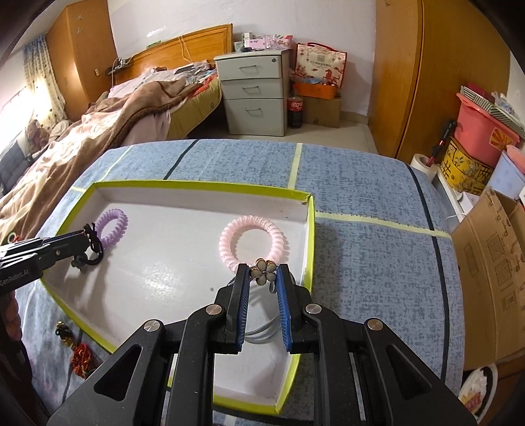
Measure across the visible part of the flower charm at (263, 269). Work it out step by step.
Real size ~ 1.7 cm
Edges: (262, 285), (264, 259)
Size in the image = sqrt((264 - 262)**2 + (285 - 259)**2) = 26 px
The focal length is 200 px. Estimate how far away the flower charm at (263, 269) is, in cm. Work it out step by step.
Depth = focal length * real size / size in the image = 200 * 1.7 / 26 = 13.1 cm
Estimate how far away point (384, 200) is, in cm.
18.0
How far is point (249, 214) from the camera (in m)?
0.18
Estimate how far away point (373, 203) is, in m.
0.18
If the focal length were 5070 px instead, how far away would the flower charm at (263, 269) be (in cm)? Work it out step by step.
Depth = focal length * real size / size in the image = 5070 * 1.7 / 26 = 331.5 cm
